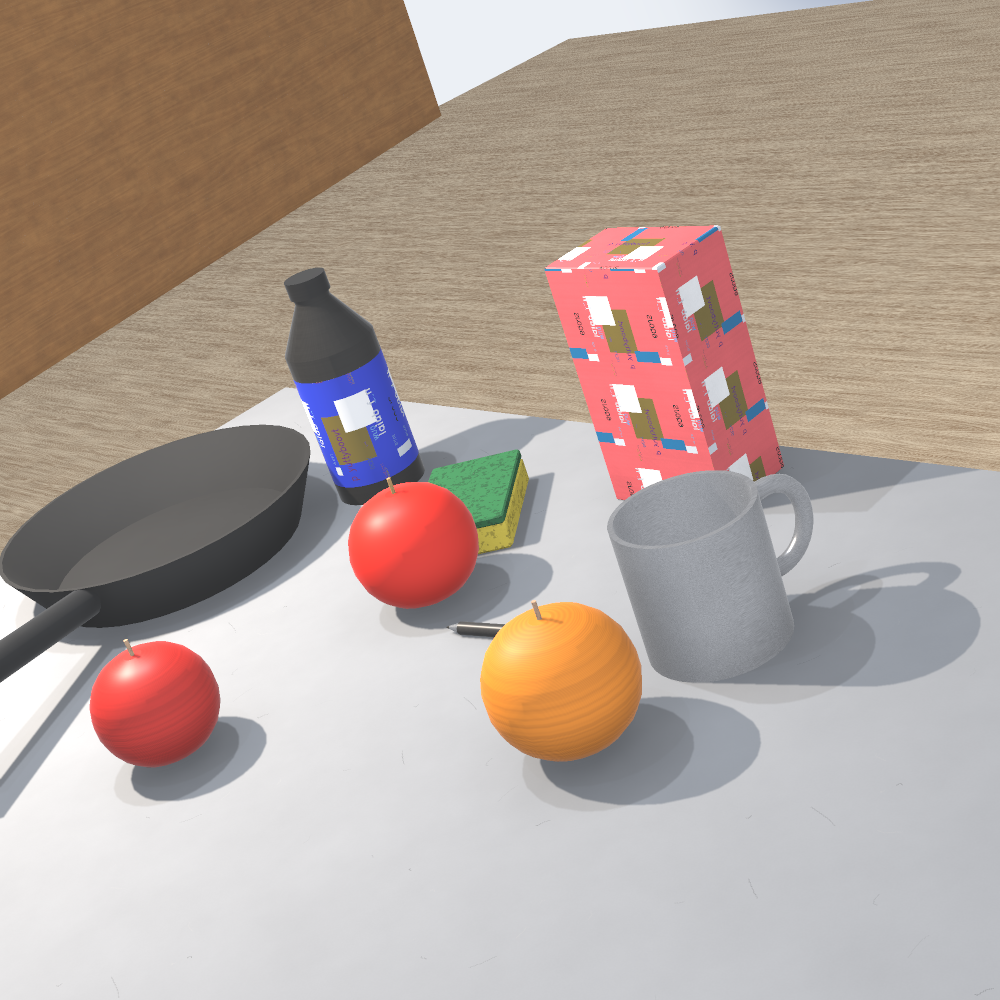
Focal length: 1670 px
In this image, the depth of the box at (664, 355) is roughly 38.8 in.
The point at (612, 387) has a depth from the camera of 40.6 in.
From the camera's viewpoint, the farther of the pan at (154, 530) and the mug at (711, 578) is the pan.
Measured from the camera, the bottle at (347, 392) is 46.0 in away.
